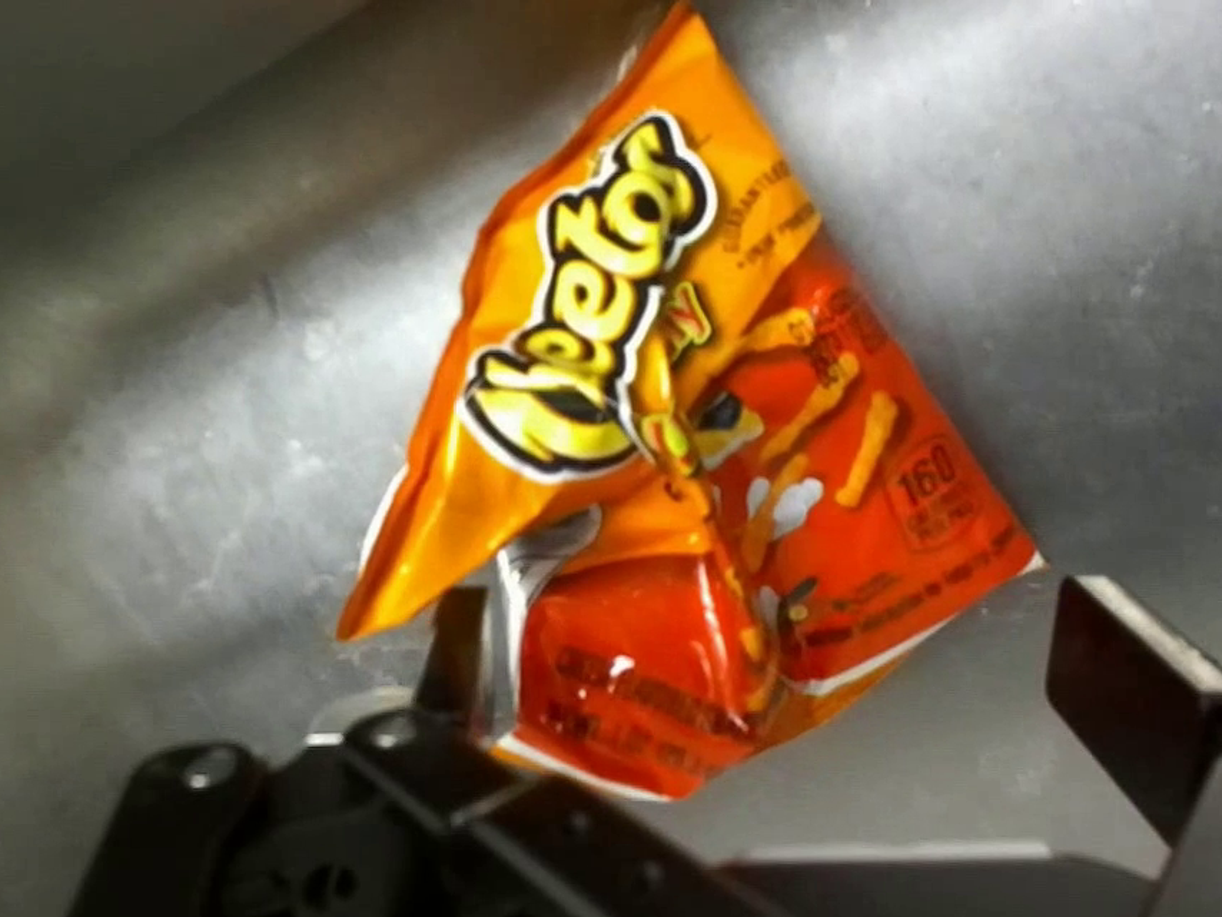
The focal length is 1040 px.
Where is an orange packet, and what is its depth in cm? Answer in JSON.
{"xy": [651, 402], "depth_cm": 15.0}
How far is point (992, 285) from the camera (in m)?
0.191
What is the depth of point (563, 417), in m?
0.157
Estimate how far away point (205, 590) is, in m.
0.238
